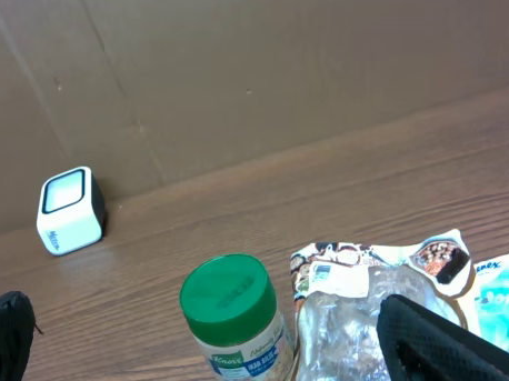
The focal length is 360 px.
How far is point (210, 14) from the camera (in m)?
0.527
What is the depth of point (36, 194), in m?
0.689
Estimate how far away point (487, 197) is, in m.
0.356
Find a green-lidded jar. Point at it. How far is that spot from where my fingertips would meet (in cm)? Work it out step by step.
Where the fingertips would meet: pixel (207, 311), depth ~ 9.5 cm
Green-lidded jar: pixel (227, 296), depth ~ 24.0 cm
Ahead = object depth - fingertip depth = 24.0 - 9.5 = 14.5 cm
Right of the fingertips ~ 1.3 cm
Down from the fingertips ~ 4.3 cm
Total distance = sqrt(ahead**2 + right**2 + down**2) = sqrt(14.5**2 + 1.3**2 + 4.3**2) = 15.2 cm
